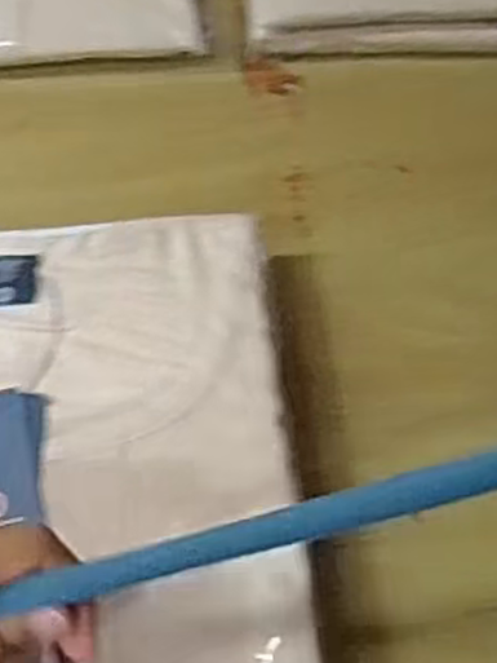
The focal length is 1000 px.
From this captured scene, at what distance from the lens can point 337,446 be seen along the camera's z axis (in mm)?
442

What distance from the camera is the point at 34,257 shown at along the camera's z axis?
399mm

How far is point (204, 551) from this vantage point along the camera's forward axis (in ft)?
0.914

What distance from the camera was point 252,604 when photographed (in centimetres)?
35.2

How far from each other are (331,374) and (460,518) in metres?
0.083

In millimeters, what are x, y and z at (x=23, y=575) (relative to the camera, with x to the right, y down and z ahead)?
(-60, 65, 263)

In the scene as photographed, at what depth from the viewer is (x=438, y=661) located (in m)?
0.422

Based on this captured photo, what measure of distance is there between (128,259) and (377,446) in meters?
0.135

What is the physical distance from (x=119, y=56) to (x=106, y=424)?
0.208 meters

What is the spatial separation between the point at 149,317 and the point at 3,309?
57 millimetres

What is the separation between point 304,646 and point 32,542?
12.5 cm

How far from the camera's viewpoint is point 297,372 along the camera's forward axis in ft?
1.508

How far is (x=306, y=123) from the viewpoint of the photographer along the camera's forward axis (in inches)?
19.82

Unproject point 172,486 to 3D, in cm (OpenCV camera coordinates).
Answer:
(-2.8, 5.6, 36.4)

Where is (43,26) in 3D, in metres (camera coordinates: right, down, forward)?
(-0.101, -0.150, 0.483)

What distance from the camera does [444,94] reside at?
19.91 inches

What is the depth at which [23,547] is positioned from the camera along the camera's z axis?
0.263 m
